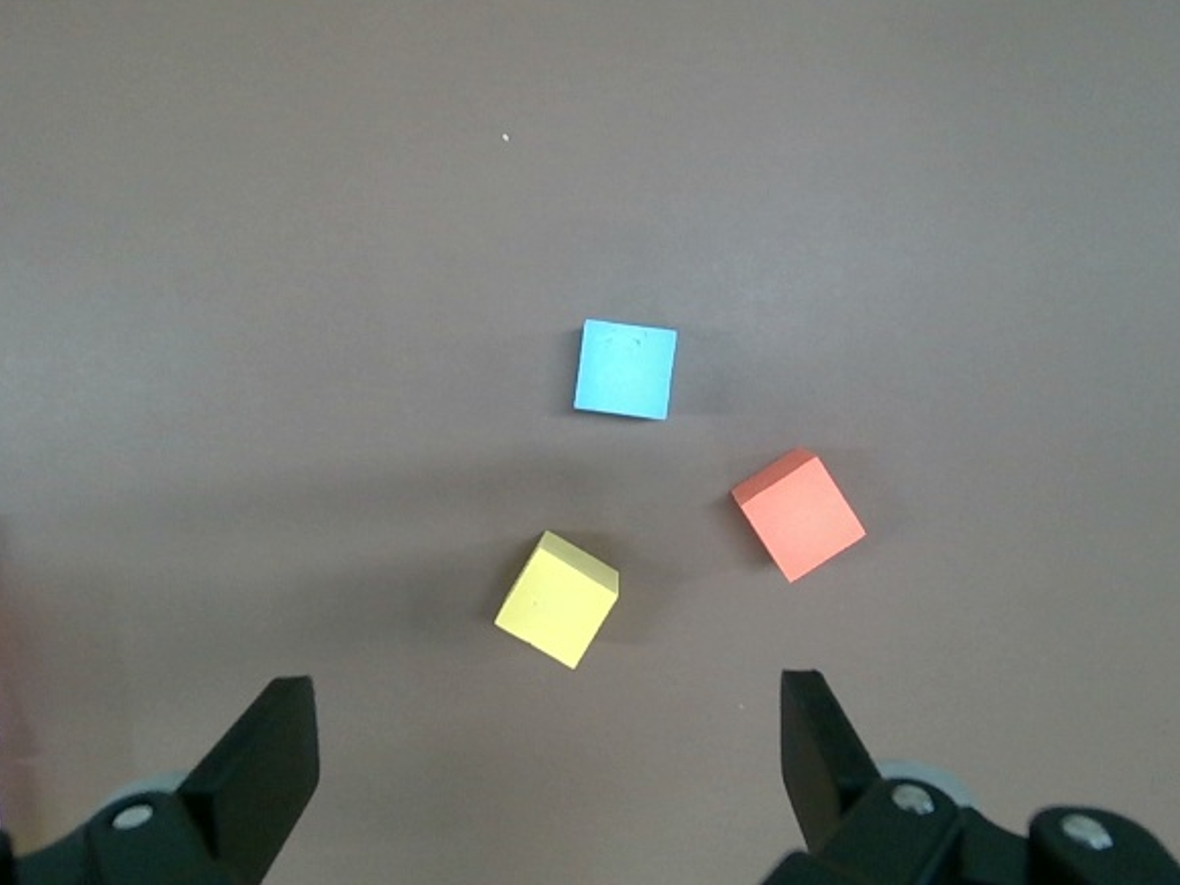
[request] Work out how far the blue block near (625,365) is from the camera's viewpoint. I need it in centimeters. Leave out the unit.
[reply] 51.6
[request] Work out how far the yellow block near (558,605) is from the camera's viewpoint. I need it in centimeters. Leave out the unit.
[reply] 52.1
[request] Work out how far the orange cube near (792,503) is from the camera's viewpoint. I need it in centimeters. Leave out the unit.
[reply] 52.4
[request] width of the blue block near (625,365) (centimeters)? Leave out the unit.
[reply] 5.8
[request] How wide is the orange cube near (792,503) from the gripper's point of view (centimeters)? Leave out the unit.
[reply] 6.1
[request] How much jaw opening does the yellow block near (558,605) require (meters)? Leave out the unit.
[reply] 0.063
